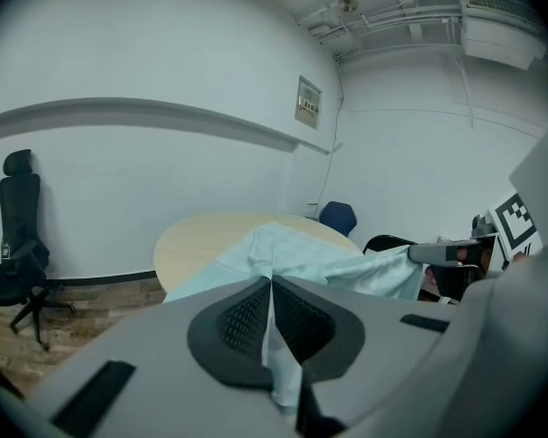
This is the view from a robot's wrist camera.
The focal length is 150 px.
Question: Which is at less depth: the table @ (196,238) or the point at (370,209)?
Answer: The table @ (196,238).

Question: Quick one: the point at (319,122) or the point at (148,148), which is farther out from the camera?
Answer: The point at (319,122).

